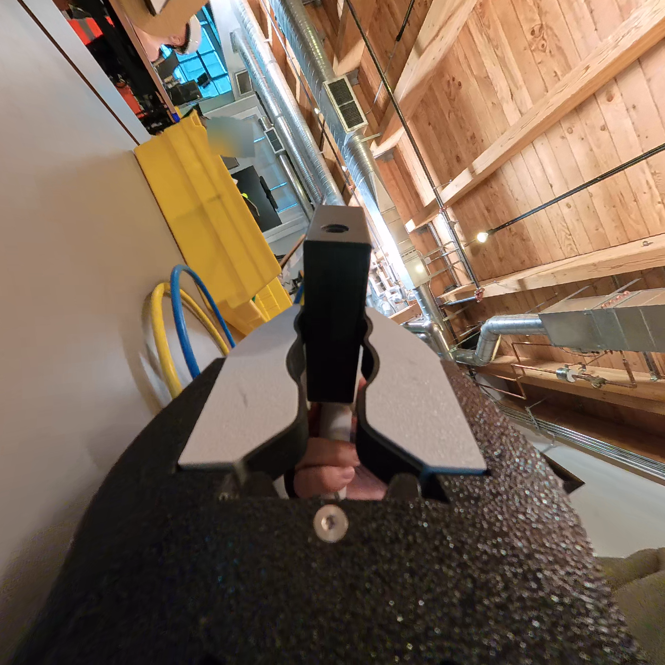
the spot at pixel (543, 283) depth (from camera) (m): 2.63
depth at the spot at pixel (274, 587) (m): 0.04
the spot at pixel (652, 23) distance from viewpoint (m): 1.39
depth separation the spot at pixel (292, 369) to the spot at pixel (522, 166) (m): 2.58
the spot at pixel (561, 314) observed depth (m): 2.12
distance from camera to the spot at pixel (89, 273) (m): 0.15
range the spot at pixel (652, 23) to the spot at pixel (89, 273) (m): 2.61
